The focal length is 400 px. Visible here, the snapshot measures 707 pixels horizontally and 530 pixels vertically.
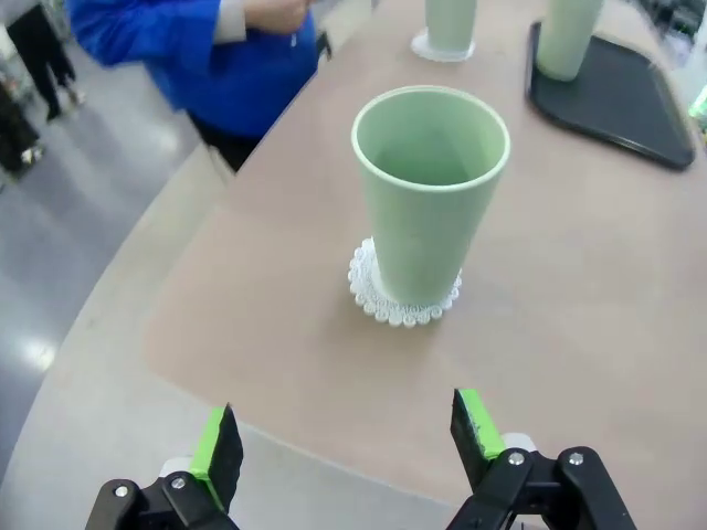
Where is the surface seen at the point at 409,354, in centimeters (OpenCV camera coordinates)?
(4.3, 6.7, 31.1)

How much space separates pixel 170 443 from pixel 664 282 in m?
1.30

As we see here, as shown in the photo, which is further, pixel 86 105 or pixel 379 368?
pixel 86 105

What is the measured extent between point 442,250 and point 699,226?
1.267 feet

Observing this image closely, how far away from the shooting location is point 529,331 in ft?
1.02

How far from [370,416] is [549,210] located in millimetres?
269

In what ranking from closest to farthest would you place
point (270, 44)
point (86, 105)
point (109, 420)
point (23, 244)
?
point (270, 44)
point (109, 420)
point (23, 244)
point (86, 105)

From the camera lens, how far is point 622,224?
1.184 feet

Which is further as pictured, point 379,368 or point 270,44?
point 270,44

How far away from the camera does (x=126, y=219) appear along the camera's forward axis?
1.59m

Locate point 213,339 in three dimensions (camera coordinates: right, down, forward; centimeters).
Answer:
(-12.1, 6.0, 32.7)

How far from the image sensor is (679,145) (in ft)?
1.36

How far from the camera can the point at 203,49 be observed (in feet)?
1.63

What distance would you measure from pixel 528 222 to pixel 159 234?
1515 millimetres

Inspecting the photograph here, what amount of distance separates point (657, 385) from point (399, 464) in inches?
9.51

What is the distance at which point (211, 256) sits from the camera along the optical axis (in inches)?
14.56

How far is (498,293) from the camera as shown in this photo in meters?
0.33

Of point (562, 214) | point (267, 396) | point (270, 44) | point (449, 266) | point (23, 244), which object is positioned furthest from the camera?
point (23, 244)

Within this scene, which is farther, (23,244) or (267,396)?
(23,244)

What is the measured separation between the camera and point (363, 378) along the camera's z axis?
30.4 centimetres

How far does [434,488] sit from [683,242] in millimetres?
378

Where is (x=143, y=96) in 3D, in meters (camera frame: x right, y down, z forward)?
(-1.354, -1.114, 2.140)

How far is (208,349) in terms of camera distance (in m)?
0.32
